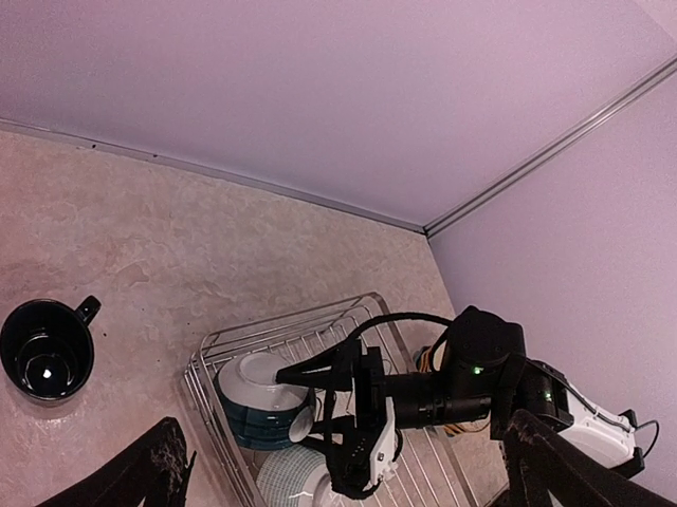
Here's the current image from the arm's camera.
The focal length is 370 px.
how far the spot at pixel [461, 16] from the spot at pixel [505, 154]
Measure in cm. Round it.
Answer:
~46 cm
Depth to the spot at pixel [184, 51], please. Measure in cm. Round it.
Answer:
~40 cm
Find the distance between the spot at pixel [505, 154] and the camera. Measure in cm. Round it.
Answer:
~84 cm
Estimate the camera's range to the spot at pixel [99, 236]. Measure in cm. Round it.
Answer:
~40 cm
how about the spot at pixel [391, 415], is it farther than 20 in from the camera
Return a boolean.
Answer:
false
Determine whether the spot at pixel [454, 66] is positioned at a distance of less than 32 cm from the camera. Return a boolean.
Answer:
false
